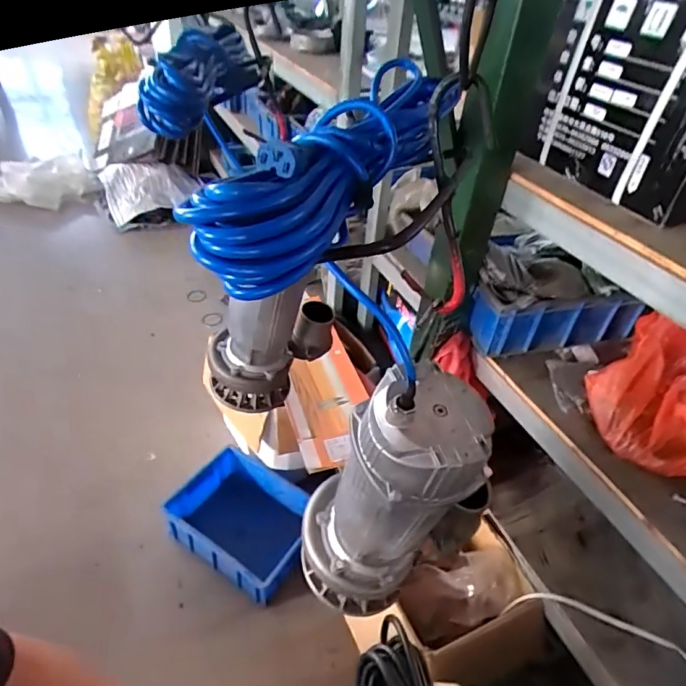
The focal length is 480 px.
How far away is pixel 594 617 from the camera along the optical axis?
997mm

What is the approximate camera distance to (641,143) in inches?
28.26

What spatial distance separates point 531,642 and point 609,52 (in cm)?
116.0

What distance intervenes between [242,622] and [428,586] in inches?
20.90

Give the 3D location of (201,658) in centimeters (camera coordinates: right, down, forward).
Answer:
(-38.6, 86.2, 130.4)

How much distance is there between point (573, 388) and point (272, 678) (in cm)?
107.4

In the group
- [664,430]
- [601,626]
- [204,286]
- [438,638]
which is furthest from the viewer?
[204,286]

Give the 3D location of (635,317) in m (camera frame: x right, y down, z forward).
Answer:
(0.665, -0.057, 1.088)

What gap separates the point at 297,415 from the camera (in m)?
1.230

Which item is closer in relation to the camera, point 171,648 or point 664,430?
point 664,430

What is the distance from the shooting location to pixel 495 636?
1039mm

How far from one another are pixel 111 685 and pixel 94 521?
1.459 m

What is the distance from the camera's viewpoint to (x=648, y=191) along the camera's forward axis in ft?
2.404

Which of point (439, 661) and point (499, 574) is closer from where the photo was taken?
point (439, 661)

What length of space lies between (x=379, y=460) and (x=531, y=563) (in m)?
0.897

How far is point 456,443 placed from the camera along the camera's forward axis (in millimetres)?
427

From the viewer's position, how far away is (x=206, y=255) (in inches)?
9.67

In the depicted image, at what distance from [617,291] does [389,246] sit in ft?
3.019

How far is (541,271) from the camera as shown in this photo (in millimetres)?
1055

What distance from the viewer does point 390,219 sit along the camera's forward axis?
1388mm

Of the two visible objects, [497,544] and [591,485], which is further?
[497,544]

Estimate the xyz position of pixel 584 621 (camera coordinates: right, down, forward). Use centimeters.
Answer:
(50.9, 58.5, 100.4)

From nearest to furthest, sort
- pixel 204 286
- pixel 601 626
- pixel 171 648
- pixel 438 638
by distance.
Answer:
pixel 601 626, pixel 438 638, pixel 171 648, pixel 204 286
